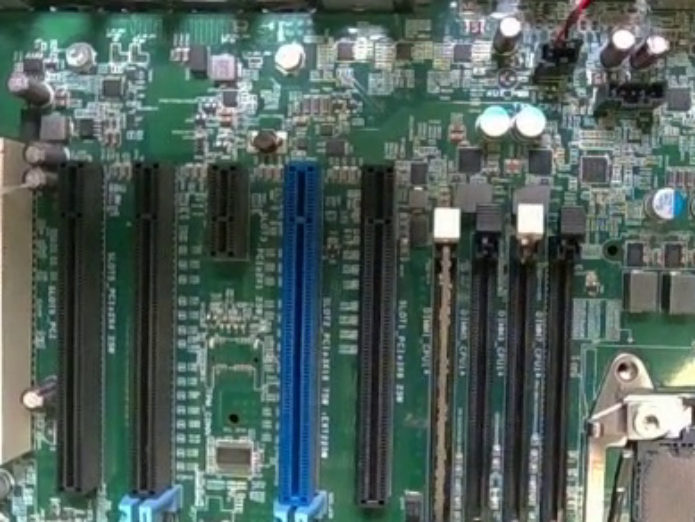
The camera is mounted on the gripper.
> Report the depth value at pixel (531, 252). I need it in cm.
17.6 cm, roughly.
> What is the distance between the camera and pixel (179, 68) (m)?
Around 0.201 m.
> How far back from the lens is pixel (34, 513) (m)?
It's about 0.205 m away.
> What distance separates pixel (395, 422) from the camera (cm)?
About 19.3 cm from the camera.
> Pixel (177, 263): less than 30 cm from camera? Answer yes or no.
Yes.
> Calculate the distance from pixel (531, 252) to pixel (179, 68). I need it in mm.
I'd say 109 mm.
